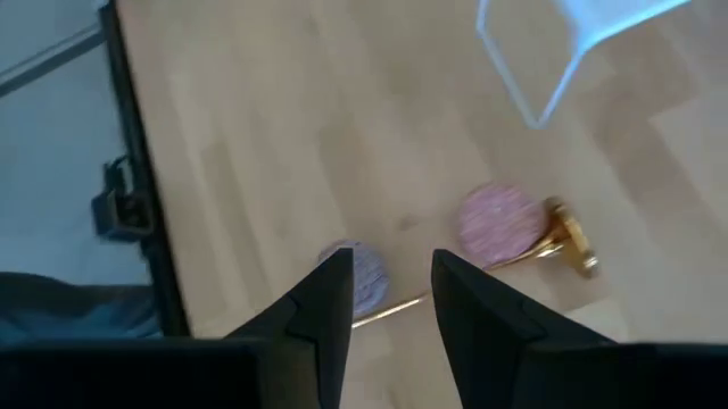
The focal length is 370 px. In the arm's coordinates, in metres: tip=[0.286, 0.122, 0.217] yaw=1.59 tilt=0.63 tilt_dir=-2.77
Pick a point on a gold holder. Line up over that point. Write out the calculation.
Gold holder: at (562, 243)
Where the gripper would land: (438, 279)
Error right in the image ≈ 0.094 m
Error up in the image ≈ 0.025 m
Image right, in the arm's axes = (cos(yaw), sin(yaw)) = (cos(1.59), sin(1.59)) = (-0.019, 1.000)
Image up, in the arm's axes = (-sin(yaw), cos(yaw)) = (-1.000, -0.019)
Move = error right × image right + error up × image up = 0.094 × (-0.019, 1.000) + 0.025 × (-1.000, -0.019) = (-0.027, 0.094) m
Target = tip + move = (0.286, 0.122) + (-0.027, 0.094) = (0.259, 0.216) m
Distance to move = √((-0.027)² + 0.094²) = 0.098 m
Lined up to begin with (within 0.02 m)? 0.098 ≥ 0.02, so no
